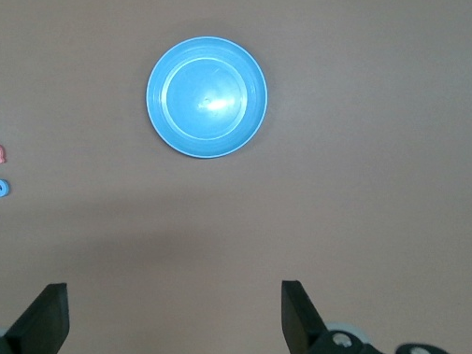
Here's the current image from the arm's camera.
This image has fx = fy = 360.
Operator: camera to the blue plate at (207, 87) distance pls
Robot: ~0.605 m
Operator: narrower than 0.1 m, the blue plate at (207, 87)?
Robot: no
